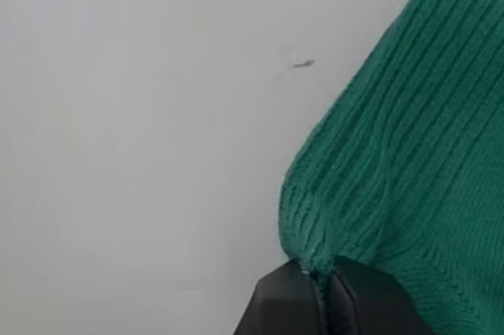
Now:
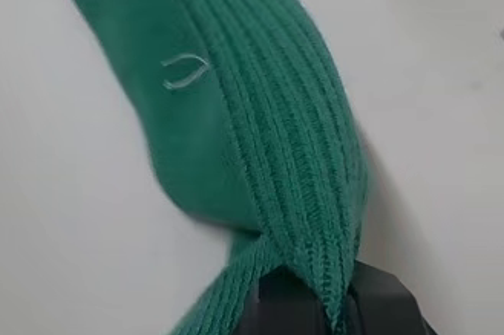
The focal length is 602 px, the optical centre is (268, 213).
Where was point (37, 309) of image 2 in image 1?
[13, 233]
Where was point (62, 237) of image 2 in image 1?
[43, 154]
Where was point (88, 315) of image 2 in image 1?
[77, 241]
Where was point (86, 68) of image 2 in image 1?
out of view
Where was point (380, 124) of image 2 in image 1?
hidden
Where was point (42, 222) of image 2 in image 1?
[17, 136]
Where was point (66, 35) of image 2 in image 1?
out of view
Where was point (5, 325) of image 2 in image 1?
out of view
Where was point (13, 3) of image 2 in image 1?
out of view
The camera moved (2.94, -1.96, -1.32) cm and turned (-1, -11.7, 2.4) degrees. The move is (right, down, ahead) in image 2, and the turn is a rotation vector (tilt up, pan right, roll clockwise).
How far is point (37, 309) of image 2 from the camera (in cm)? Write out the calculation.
Same point in image 1: (13, 233)
Lens distortion: small
Without the rotation = (13, 233) rotated by (1, 11.7, -2.4) degrees = (149, 229)
Parallax in x = 149 − 37 = 112 px
Pixels from centre = 149 − 268 = -119 px
Depth = (focal length × move right − pixels from centre × move ahead) / parallax = (602 × 2.94 − (-119) × (-1.32)) / 112 = (1769.88 − 157.08) / 112 = 1612.8 / 112 = 14.4 cm
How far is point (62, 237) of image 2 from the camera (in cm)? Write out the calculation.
Same point in image 1: (43, 154)
Lens distortion: small
Without the rotation = (43, 154) rotated by (1, 11.7, -2.4) degrees = (172, 153)
Parallax in x = 172 − 62 = 110 px
Pixels from centre = 172 − 268 = -96 px
Depth = (focal length × move right − pixels from centre × move ahead) / parallax = (602 × 2.94 − (-96) × (-1.32)) / 110 = (1769.88 − 126.72) / 110 = 1643.16 / 110 = 14.9 cm
